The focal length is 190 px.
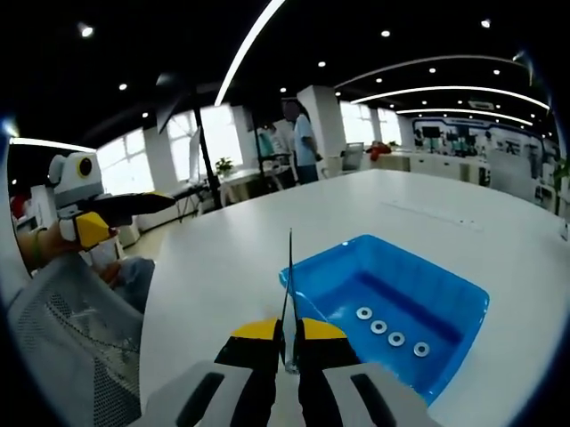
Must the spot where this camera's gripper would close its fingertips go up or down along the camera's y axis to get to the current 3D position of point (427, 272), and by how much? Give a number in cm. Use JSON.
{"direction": "up", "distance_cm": 2.0}

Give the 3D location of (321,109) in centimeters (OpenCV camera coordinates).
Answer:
(72.2, -257.9, 344.7)

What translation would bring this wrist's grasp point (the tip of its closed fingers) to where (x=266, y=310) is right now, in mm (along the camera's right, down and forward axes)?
(-28, 32, 76)

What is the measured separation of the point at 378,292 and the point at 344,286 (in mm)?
42

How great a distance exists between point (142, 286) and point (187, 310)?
62.0 centimetres

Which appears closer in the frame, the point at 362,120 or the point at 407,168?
the point at 407,168

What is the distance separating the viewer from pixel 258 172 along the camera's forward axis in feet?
7.074

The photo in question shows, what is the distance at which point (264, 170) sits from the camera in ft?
6.991

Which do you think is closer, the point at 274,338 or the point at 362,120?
the point at 274,338

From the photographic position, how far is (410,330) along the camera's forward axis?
13.0cm

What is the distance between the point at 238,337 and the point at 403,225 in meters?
0.364

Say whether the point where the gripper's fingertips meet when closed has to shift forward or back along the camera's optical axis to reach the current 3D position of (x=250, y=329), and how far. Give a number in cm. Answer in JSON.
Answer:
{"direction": "back", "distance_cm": 4.2}

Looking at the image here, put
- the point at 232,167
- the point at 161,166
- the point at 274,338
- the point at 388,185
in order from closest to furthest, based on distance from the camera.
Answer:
the point at 274,338, the point at 388,185, the point at 232,167, the point at 161,166

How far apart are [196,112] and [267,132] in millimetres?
1032

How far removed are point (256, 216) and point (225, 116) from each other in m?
4.403

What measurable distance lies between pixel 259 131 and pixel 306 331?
6.291 ft

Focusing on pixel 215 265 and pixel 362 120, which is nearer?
pixel 215 265

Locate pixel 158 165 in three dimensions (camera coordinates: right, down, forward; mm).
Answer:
(-2994, -1482, 3447)

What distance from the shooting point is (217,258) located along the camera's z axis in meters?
0.336

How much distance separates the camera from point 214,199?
2.937 feet

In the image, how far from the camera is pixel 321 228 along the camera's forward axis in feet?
1.263

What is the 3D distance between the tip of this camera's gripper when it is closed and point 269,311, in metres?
0.083

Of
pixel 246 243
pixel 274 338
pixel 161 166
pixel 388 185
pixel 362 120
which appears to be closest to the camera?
pixel 274 338

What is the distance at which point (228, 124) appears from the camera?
3855 millimetres

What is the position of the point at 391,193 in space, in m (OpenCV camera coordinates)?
(0.332, -0.113, 0.531)

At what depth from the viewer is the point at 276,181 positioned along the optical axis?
2.260 meters

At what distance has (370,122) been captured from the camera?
489.2cm
